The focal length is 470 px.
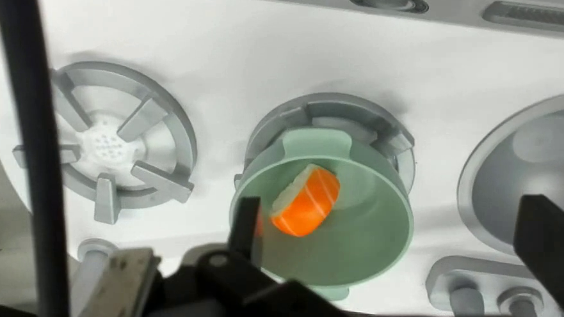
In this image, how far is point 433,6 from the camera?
331 millimetres

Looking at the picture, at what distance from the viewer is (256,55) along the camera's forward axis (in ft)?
1.05

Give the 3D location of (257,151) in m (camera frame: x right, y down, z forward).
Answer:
(-0.019, -0.006, 0.355)

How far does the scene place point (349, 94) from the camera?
1.076ft

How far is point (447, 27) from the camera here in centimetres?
29.3

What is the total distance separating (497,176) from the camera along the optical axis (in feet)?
1.16

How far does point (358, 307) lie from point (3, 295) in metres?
1.95

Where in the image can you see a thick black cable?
(34, 146)

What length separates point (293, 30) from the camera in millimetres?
307

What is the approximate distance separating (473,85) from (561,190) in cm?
13.6

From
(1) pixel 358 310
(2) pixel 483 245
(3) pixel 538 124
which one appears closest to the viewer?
(3) pixel 538 124

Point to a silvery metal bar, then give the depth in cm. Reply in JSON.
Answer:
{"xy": [106, 311], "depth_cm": 9.5}

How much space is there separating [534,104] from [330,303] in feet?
0.94

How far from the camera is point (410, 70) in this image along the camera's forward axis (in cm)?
31.1

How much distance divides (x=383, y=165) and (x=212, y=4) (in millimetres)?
150

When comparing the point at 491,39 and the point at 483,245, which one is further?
the point at 483,245

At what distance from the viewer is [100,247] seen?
0.45 m

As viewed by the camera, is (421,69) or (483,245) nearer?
(421,69)

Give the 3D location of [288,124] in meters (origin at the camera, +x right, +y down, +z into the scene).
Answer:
(0.005, -0.023, 0.320)
